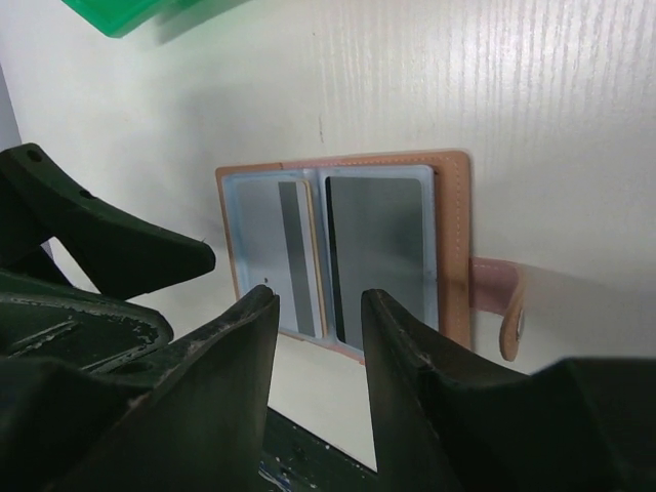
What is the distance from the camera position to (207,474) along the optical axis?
0.234 ft

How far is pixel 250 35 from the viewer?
208mm

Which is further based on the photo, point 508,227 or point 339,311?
point 339,311

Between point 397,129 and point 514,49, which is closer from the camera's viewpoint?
point 514,49

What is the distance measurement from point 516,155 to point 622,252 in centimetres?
4.5

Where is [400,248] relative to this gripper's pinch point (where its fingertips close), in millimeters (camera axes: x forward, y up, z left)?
(20, 16, -34)

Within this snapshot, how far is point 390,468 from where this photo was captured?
3.57 inches

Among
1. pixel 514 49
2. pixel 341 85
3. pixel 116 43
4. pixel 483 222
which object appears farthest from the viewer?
pixel 116 43

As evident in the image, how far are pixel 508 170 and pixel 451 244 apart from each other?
0.035 metres

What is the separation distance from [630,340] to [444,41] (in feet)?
0.390

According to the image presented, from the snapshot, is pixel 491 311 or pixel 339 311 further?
pixel 339 311

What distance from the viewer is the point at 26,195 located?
0.681 feet

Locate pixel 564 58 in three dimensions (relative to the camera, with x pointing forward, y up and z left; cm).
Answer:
(12.1, 5.6, -7.3)

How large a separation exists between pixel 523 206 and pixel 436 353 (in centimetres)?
8.2

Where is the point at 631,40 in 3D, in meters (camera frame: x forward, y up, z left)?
(0.110, 0.056, -0.085)

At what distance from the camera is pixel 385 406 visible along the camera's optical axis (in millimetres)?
96

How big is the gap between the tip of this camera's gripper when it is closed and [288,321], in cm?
8.9

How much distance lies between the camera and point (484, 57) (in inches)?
5.36

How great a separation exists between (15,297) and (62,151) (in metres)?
0.383

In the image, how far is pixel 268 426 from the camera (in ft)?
0.992

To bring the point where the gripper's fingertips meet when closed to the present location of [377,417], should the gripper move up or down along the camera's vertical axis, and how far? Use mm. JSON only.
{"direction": "down", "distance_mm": 29}

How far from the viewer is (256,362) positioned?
0.106m

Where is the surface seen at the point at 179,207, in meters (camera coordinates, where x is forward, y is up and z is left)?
(0.304, 0.027, 0.110)

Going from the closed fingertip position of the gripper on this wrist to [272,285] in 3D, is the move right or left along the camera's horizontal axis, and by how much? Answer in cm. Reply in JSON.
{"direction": "left", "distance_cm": 2.8}

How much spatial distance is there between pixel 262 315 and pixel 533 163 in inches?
4.00

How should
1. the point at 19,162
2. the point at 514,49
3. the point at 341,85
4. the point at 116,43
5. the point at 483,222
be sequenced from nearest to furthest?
the point at 514,49, the point at 483,222, the point at 341,85, the point at 19,162, the point at 116,43

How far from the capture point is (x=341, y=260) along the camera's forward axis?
0.635ft
